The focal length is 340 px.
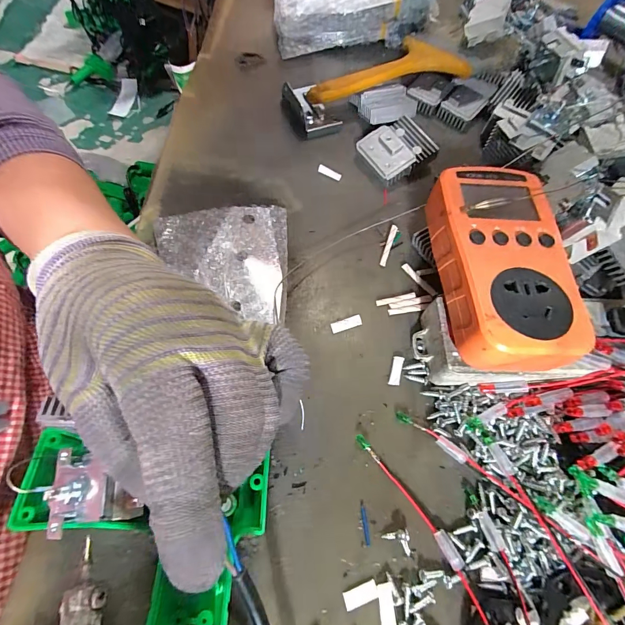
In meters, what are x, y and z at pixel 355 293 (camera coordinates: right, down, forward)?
(0.031, -0.014, 0.249)

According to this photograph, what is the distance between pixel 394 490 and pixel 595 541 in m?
0.10

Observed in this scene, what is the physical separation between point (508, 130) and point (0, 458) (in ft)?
1.38

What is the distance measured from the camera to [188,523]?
0.10 meters

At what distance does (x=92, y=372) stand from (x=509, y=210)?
23.0 centimetres

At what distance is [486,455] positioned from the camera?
20.6cm

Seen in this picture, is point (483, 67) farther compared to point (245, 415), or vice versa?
point (483, 67)

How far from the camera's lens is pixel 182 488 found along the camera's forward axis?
98 mm

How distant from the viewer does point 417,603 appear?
175 millimetres

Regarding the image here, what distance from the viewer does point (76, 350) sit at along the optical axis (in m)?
0.12

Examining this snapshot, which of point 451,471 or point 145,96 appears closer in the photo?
point 451,471

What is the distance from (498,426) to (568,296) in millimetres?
88

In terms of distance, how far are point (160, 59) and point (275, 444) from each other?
67.03 inches

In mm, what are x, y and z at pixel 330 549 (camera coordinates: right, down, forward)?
(10, 129, 185)

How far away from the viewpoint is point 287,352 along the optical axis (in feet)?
0.53

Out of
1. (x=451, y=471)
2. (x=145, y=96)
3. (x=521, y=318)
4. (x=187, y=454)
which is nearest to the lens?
(x=187, y=454)

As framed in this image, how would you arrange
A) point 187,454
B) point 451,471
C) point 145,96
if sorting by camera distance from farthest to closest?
point 145,96, point 451,471, point 187,454

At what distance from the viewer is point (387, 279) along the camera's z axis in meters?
0.26

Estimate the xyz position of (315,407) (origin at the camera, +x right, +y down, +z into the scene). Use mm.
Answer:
(2, 60, 213)

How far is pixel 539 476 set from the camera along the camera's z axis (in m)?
0.20

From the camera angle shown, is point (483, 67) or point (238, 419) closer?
point (238, 419)

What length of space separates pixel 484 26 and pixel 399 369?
31.5 centimetres

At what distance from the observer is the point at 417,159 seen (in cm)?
28.8
